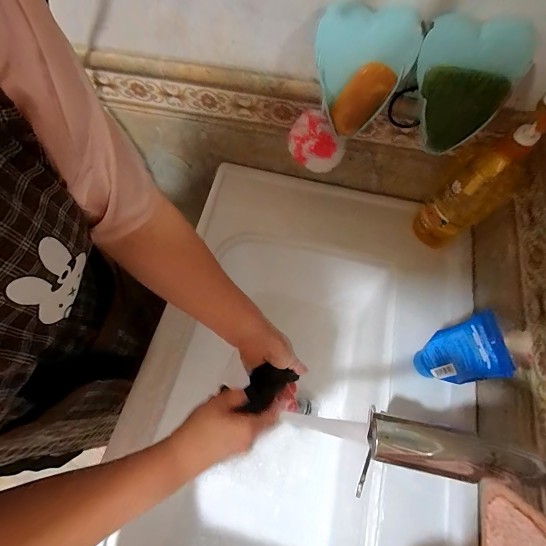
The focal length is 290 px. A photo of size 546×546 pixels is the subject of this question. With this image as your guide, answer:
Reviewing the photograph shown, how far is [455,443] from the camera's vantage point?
18.2 centimetres

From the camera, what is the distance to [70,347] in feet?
1.005

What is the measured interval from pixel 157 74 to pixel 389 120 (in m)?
0.354

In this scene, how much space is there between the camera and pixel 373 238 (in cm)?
56.9

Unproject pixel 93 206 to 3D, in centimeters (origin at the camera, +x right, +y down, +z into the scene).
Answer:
(-15.6, -5.8, 25.2)

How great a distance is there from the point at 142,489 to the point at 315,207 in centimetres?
49.2

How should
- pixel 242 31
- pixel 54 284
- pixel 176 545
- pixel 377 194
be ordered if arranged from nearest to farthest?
pixel 54 284 → pixel 242 31 → pixel 176 545 → pixel 377 194

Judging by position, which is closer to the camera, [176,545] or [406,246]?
[176,545]

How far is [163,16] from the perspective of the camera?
0.368 meters

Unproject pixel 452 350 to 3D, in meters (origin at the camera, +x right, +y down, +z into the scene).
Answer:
(0.227, 0.098, 0.368)

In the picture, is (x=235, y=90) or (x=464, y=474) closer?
(x=464, y=474)

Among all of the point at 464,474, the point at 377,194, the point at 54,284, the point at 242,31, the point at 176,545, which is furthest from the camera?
the point at 377,194

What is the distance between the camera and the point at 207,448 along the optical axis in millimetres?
304

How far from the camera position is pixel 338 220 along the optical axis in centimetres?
57.3

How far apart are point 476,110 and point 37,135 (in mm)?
392

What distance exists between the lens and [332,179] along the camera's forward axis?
54.8 cm

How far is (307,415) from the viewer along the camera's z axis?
54.2cm

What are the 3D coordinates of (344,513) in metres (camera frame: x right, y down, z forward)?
(0.114, 0.385, 0.465)

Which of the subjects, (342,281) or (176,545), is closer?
(176,545)

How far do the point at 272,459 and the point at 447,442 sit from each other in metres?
0.417

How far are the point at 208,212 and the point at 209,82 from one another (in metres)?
0.233

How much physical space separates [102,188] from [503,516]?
1.344 ft

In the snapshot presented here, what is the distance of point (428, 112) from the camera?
0.327m
